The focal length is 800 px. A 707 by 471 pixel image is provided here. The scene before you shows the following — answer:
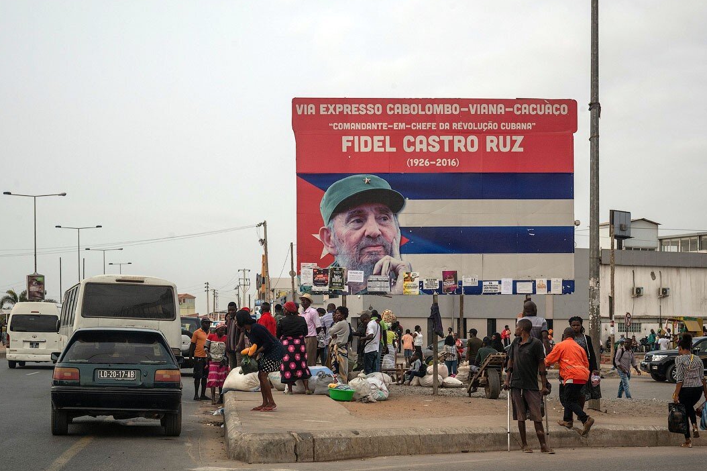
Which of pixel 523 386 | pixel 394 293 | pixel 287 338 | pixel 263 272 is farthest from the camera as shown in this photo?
pixel 263 272

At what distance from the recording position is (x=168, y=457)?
30.0 ft

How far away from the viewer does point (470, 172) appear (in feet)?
68.0

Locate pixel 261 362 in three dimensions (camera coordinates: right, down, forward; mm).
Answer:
(-1397, 1926, 12060)

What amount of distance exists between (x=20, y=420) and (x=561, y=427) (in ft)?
26.6

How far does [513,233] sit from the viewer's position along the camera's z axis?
20.6 metres

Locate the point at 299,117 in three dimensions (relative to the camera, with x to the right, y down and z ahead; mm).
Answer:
(-1393, -3039, 20551)

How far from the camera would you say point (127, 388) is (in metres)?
10.3

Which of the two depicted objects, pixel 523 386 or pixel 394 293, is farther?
pixel 394 293

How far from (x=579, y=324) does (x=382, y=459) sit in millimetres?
4411

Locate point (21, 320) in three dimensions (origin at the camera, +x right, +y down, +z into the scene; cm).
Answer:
(-1190, 304, 2851)

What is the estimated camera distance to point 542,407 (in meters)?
12.4

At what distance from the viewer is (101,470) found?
26.6ft

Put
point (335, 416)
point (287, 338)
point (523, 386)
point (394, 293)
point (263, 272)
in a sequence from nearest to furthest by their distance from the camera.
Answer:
point (523, 386) → point (335, 416) → point (287, 338) → point (394, 293) → point (263, 272)

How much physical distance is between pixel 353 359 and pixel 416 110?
667 centimetres

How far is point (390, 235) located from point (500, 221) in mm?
2909

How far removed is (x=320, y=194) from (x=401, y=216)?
2.16m

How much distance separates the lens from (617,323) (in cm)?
5215

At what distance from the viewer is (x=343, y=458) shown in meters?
9.50

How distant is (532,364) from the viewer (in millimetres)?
10076

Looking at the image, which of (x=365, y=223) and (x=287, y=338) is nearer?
(x=287, y=338)

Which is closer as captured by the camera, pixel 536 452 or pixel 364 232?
pixel 536 452

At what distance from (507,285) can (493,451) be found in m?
10.4
